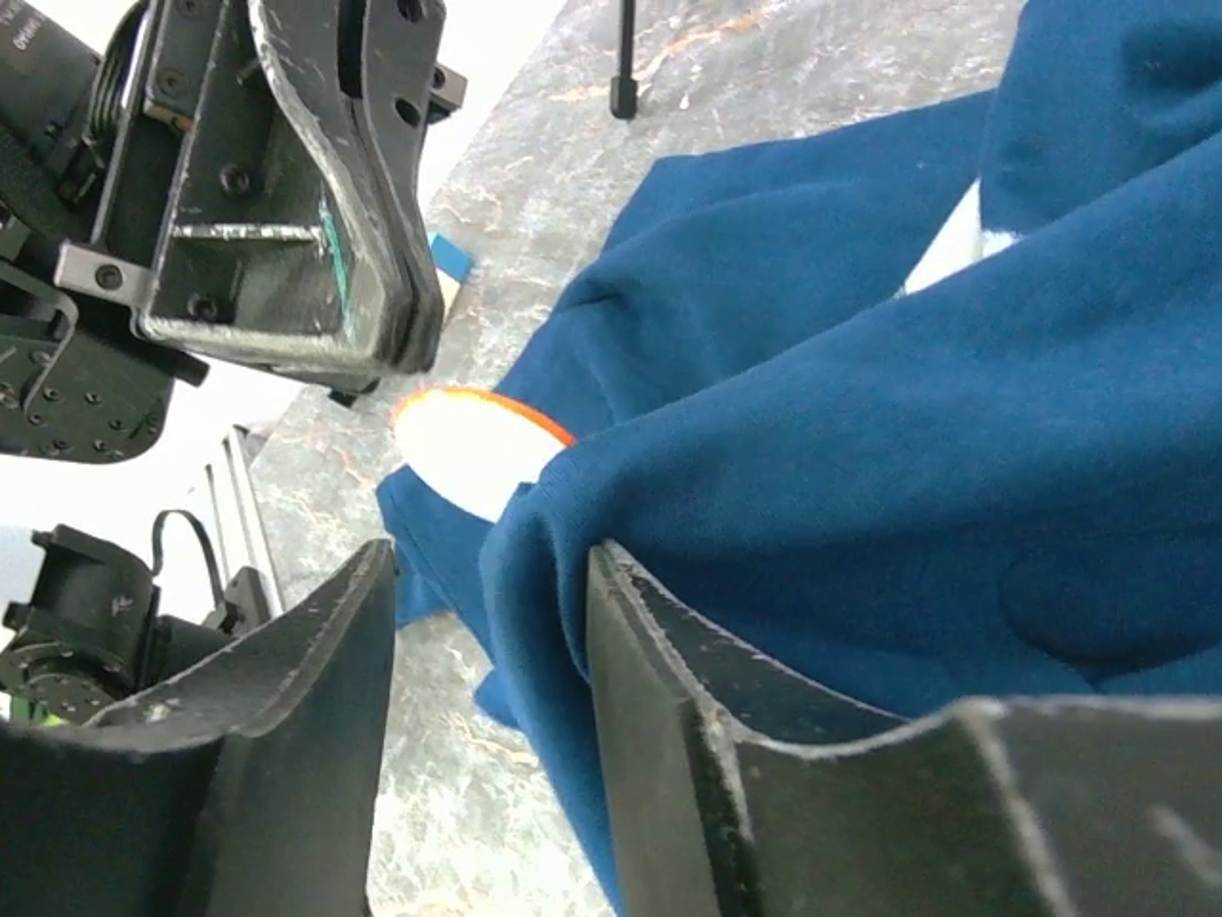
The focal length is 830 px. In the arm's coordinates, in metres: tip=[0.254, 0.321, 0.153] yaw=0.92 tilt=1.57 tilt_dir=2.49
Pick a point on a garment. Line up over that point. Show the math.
Garment: at (959, 478)
Going straight down, the gripper lands at: (489, 554)
Gap right in the image: about 0.069 m
Gap up in the image: about 0.006 m
Image right, in the arm's axes = (cos(yaw), sin(yaw)) = (cos(0.92), sin(0.92)) = (0.606, 0.796)
Image up, in the arm's axes = (-sin(yaw), cos(yaw)) = (-0.796, 0.606)
Move = gap right * image right + gap up * image up = 0.069 * (0.606, 0.796) + 0.006 * (-0.796, 0.606) = (0.037, 0.059) m
New position = tip + move = (0.254, 0.321) + (0.037, 0.059) = (0.291, 0.380) m
Distance to move = sqrt(0.037^2 + 0.059^2) = 0.070 m
Lined up to begin with (within 0.02 m)? 0.070 >= 0.02, so no
